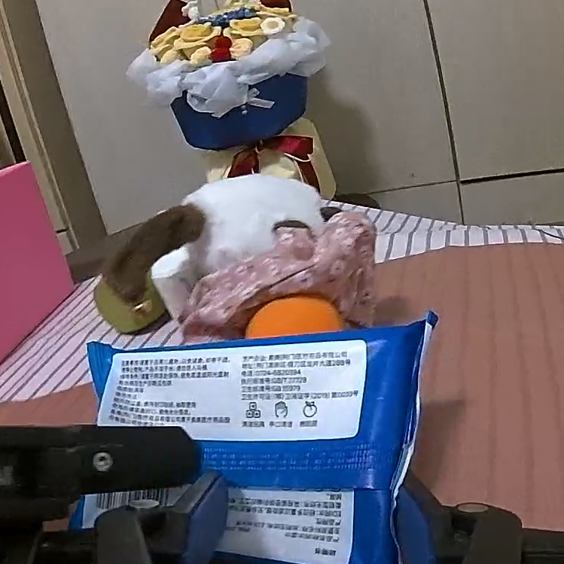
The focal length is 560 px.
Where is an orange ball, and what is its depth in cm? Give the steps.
Location: (294, 315)
Opposite edges: (249, 319), (338, 311)
Apparent span = sqrt((338 - 249)^2 + (319 - 311)^2) = 89 px
Real span ≈ 3.5 cm
Depth = focal length * real span / apparent span = 560 * 3.5 / 89 = 22.0 cm
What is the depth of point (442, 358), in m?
0.24
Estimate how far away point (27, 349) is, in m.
0.35
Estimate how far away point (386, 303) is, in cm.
29.2
